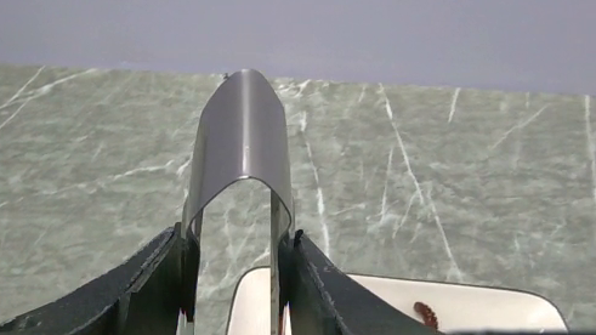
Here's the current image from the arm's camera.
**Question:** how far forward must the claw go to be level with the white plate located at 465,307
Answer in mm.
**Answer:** 81

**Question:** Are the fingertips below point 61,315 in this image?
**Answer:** no

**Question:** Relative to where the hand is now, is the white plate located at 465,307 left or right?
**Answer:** right

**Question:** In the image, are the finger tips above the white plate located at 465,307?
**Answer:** yes

